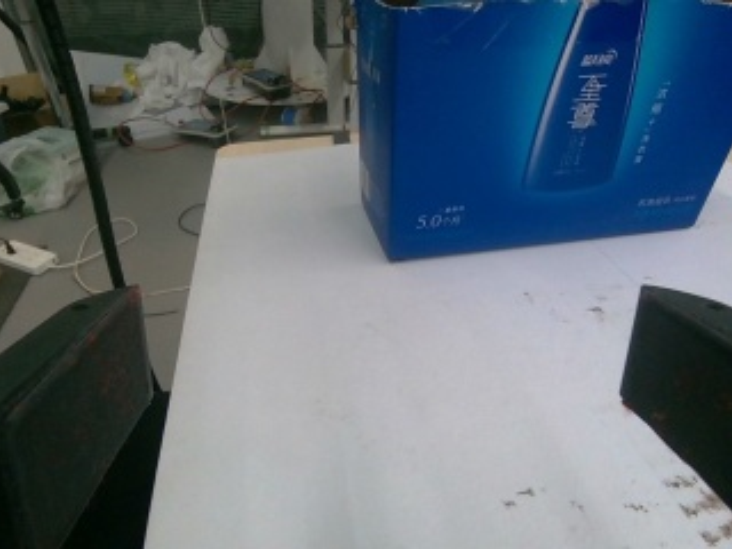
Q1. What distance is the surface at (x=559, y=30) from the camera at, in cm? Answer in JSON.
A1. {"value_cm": 27.6}

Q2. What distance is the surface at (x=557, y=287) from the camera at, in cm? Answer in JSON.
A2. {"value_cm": 32.0}

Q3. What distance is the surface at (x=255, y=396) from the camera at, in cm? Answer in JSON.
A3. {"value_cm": 25.6}

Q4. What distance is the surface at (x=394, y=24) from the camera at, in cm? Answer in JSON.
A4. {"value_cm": 26.2}

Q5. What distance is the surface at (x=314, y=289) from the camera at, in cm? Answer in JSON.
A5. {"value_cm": 33.2}

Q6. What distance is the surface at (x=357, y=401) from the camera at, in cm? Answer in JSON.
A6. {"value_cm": 25.1}

